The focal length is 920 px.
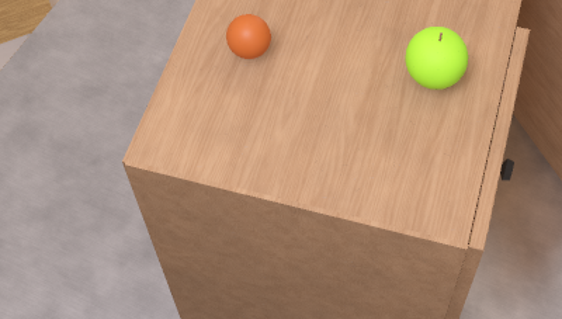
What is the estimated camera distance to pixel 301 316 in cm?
106.7

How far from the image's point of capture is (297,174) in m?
0.845

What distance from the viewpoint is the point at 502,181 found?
53.41 inches

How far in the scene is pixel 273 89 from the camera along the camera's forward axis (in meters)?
0.893

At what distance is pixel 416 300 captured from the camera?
92.8 centimetres

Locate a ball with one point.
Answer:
[247, 37]
